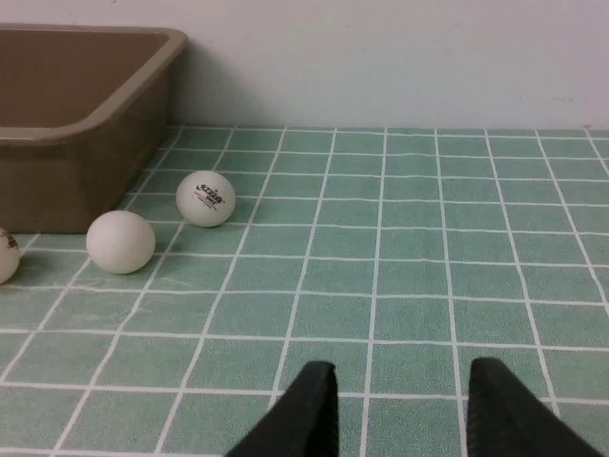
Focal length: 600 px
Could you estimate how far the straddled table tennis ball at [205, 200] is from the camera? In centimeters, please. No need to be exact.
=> Approx. 41 cm.
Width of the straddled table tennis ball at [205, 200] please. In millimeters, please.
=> Approx. 39 mm.
